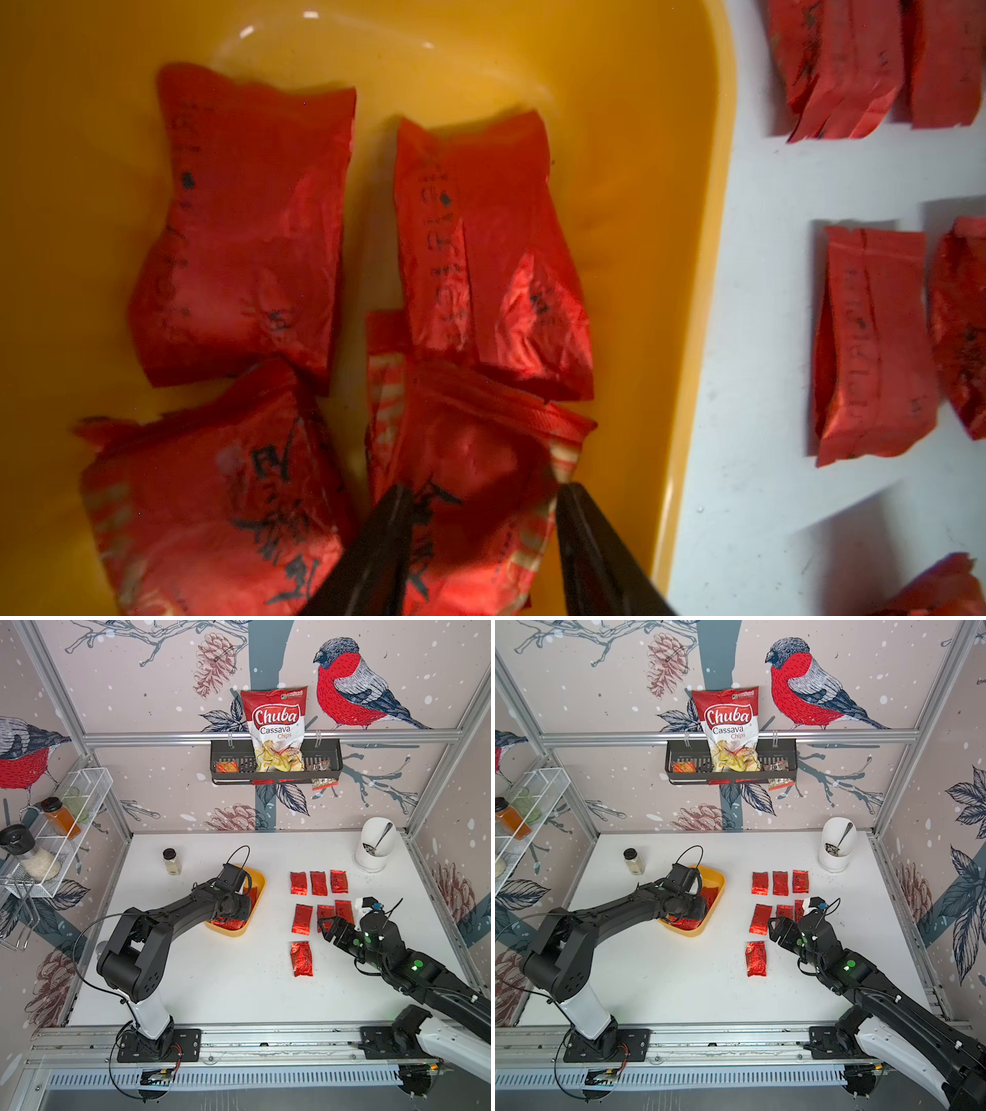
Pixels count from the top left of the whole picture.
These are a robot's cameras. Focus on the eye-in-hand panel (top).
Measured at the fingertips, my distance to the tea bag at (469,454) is 13 millimetres.
